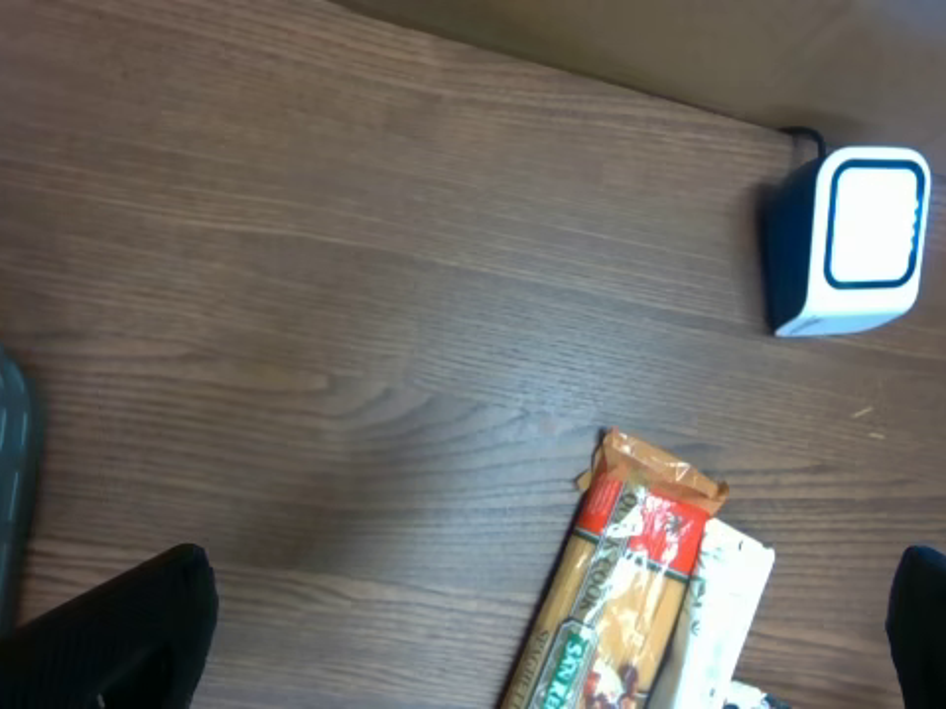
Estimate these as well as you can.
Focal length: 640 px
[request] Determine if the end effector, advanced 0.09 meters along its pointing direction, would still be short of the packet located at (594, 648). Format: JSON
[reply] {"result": true}
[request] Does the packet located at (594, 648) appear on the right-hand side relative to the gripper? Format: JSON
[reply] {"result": true}
